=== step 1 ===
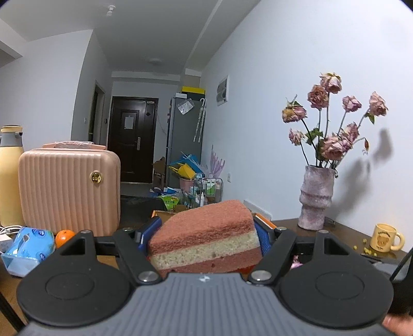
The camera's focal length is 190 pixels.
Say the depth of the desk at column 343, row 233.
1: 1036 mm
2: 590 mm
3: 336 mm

2: 590 mm

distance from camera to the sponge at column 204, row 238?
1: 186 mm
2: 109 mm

2: 109 mm

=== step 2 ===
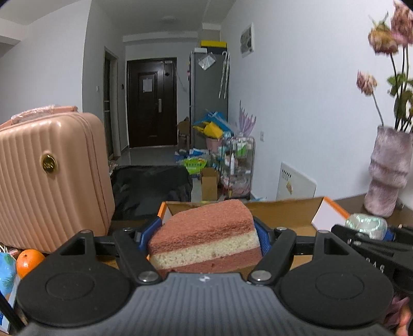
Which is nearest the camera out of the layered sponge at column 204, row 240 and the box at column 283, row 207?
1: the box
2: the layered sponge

2: the layered sponge

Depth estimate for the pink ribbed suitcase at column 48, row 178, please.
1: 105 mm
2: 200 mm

2: 200 mm

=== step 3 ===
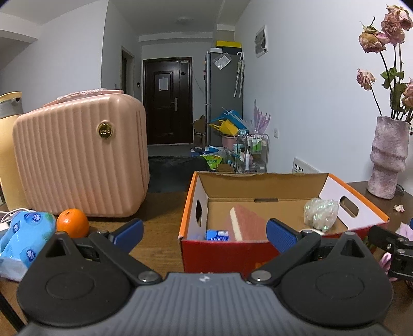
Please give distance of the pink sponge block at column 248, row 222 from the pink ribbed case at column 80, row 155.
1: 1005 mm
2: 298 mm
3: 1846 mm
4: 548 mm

2: 298 mm

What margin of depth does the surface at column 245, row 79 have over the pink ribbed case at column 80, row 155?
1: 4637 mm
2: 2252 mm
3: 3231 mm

2: 2252 mm

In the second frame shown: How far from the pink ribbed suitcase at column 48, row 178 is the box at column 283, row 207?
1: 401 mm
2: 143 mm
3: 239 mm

1: 401 mm

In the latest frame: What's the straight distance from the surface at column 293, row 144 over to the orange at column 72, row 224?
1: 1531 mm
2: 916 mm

1: 1531 mm

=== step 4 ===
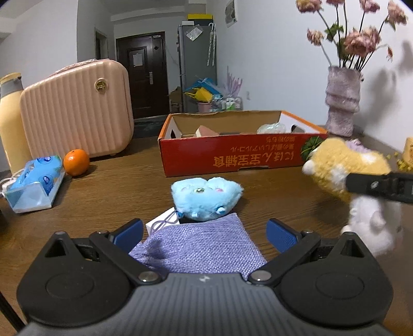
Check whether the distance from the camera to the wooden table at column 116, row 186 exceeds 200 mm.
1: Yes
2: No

1: Yes

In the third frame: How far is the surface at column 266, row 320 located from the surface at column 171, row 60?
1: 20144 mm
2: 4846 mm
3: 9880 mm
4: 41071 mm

2: 4846 mm

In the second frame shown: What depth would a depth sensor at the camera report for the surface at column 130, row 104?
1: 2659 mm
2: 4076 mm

2: 4076 mm

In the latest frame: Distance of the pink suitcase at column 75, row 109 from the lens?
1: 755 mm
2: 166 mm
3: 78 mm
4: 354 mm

4: 354 mm

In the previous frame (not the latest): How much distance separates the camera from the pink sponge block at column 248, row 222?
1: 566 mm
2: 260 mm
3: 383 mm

2: 260 mm

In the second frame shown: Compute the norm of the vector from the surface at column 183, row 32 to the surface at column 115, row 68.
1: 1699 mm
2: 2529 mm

1: 1699 mm

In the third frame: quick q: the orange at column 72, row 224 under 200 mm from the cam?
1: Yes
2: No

2: No

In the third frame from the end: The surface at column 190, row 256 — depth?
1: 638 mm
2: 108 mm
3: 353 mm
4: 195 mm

2: 108 mm

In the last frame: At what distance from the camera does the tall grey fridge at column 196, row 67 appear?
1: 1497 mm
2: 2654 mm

2: 2654 mm

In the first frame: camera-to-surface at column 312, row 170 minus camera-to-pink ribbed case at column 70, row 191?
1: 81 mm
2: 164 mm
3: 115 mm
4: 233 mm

4: 233 mm

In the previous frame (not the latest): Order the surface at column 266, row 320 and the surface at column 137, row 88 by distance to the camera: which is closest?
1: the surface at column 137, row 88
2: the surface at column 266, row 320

2: the surface at column 266, row 320

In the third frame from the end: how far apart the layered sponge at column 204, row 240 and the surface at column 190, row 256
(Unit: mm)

13 mm.

